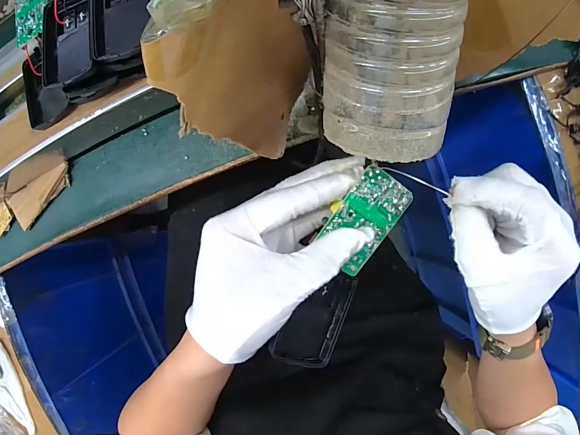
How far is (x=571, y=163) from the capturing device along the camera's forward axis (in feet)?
1.000

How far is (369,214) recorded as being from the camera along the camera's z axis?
21.2 centimetres

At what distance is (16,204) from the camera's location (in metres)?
0.291

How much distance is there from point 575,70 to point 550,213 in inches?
11.34

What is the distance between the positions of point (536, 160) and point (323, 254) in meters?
0.303

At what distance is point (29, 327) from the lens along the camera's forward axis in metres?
0.355

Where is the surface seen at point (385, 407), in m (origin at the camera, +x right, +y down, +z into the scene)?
(0.091, 0.187, 0.313)

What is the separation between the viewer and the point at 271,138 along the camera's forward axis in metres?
0.275

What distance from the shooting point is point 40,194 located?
0.286m

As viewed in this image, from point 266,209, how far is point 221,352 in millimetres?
90

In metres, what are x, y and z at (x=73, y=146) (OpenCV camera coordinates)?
(-0.202, -0.065, 0.288)

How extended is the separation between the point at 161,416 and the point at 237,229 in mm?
195

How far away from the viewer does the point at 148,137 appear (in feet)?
0.967

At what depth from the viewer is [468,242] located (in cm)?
17.3

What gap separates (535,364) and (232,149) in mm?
321

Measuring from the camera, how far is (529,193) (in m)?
0.154

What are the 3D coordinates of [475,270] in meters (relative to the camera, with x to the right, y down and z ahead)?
(0.099, 0.029, 0.174)
